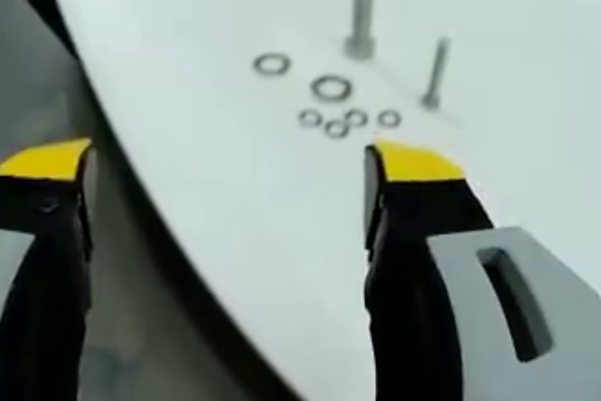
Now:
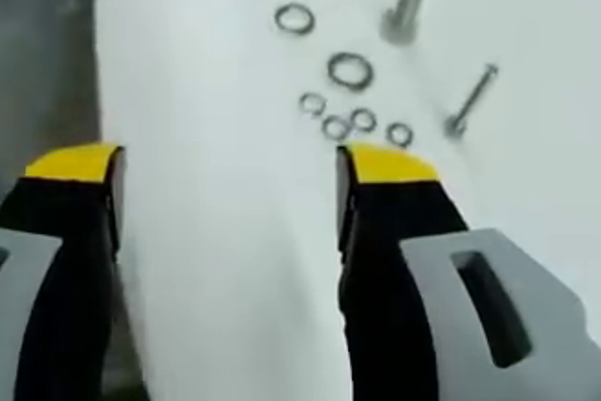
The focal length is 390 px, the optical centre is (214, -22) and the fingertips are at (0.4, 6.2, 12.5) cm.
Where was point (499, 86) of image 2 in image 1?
[455, 54]
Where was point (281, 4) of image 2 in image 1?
[256, 56]
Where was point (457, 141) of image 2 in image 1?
[437, 111]
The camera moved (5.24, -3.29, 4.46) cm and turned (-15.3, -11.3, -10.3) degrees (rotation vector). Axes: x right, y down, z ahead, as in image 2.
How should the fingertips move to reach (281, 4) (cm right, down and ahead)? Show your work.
Match in image 1: (256, 56)
Lens distortion: small
Corrected for the turn = (256, 56) rotated by (15.3, 11.3, 10.3) degrees = (329, -35)
Shift in x = 329 − 281 = 48 px
Pixels from centre = 329 − 214 = 115 px
Depth = (focal length × move right − pixels from centre × move ahead) / shift = (390 × 5.24 − 115 × 4.46) / 48 = (2043.6 − 512.9) / 48 = 1530.7 / 48 = 31.9 cm
Right of the camera = (x − centre x) × depth / focal length = (281 − 214) × 31.9 / 390 = 5.5 cm
Down from the camera = (y − centre y) × depth / focal length = (4 − (-22)) × 31.9 / 390 = 2.1 cm
Offset = (right, down, depth) − fingertips = (5.5, 2.1, 31.9) − (0.4, 6.2, 12.5) = (5.1, -4.1, 19.4) cm
Between the fingers? no
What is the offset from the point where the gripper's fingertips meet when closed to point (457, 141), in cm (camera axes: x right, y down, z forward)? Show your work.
Match in image 1: (437, 111)
Lens distortion: large, but it has little effect on this depth
Corrected for the turn = (437, 111) rotated by (15.3, 11.3, 10.3) degrees = (510, 59)
Shift in y = 59 − 141 = -82 px
Pixels from centre = 59 − (-22) = 81 px
Depth = (focal length × move down − pixels from centre × move ahead) / shift = (390 × (-3.29) − 81 × 4.46) / (-82) = (-1283.1 − 361.26) / (-82) = -1644.36 / (-82) = 20.1 cm
Right of the camera ≈ 15.7 cm
Down from the camera ≈ 10.7 cm
Offset = (right, down, depth) − fingertips = (15.7, 10.7, 20.1) − (0.4, 6.2, 12.5) = (15.3, 4.5, 7.6) cm
Between the fingers? no
